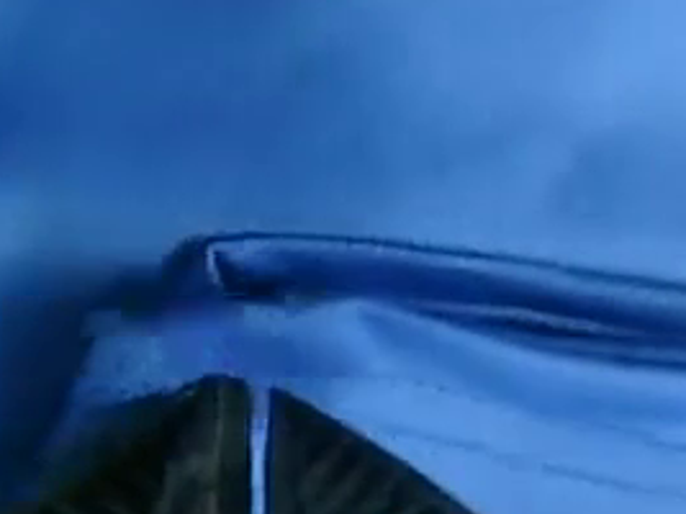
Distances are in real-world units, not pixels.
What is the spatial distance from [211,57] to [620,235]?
5.5 centimetres

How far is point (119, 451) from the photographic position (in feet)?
0.389

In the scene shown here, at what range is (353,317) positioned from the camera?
0.146m

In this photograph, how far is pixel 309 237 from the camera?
0.477 feet

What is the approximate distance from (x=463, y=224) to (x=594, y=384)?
0.027m

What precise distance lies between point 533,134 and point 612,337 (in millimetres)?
28

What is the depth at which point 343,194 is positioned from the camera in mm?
145

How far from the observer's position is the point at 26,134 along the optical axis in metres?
0.141

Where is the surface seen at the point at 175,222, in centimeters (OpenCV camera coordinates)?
(-2.1, -0.4, 14.4)

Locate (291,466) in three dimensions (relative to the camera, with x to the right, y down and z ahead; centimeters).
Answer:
(-0.5, 2.2, 12.1)

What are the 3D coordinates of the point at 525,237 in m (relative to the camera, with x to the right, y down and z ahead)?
(0.023, -0.002, 0.146)

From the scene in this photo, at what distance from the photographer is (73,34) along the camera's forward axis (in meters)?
0.140

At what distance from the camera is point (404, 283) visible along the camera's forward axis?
146mm

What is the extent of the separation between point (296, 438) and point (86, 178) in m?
0.043

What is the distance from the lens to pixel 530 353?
0.488 ft

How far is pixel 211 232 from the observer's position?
0.145 meters

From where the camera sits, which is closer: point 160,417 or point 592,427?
point 160,417

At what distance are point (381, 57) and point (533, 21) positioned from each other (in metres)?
0.019

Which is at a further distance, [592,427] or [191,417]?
[592,427]

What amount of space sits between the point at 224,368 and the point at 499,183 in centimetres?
4.1
